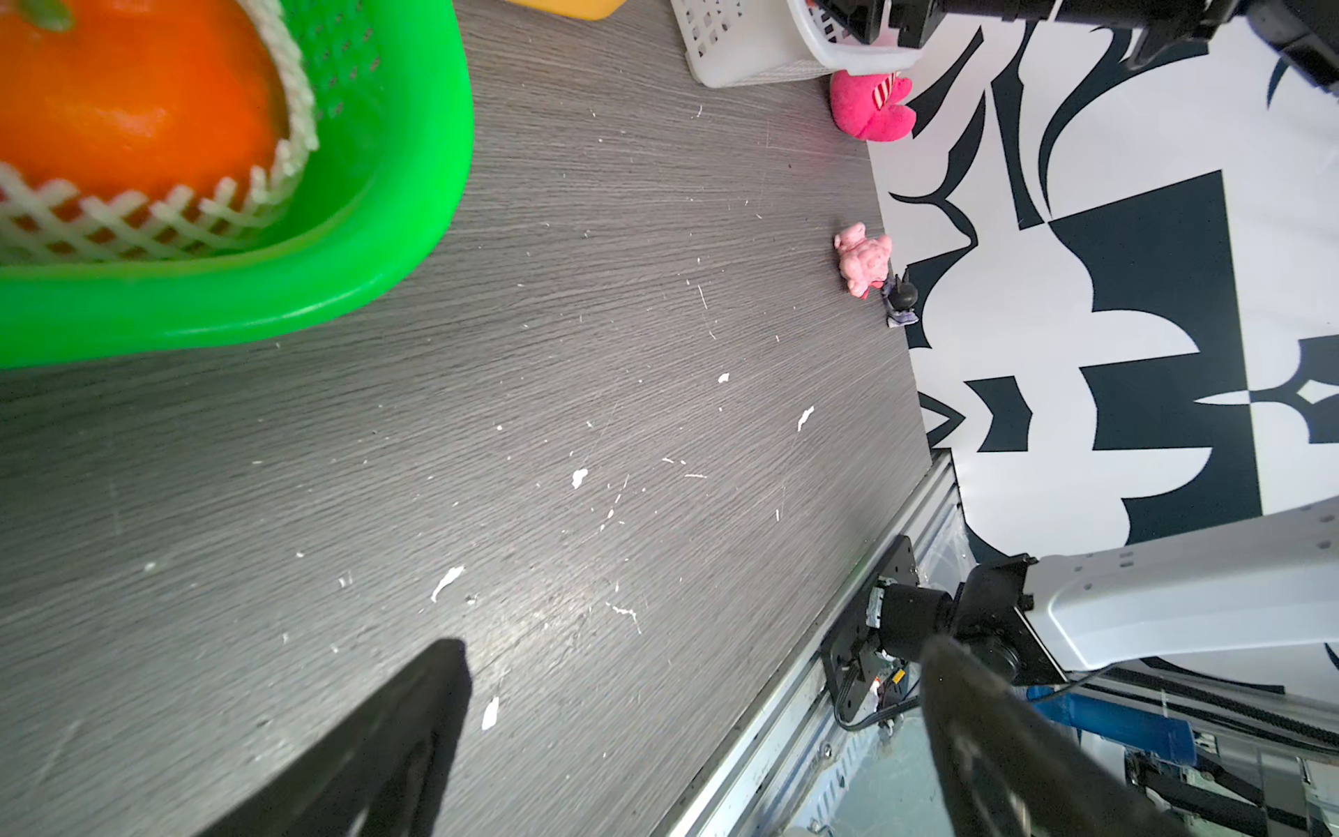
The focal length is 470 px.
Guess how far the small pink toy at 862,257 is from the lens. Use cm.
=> It's 47.3 cm away.
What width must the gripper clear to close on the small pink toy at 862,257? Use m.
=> Approximately 0.056 m.
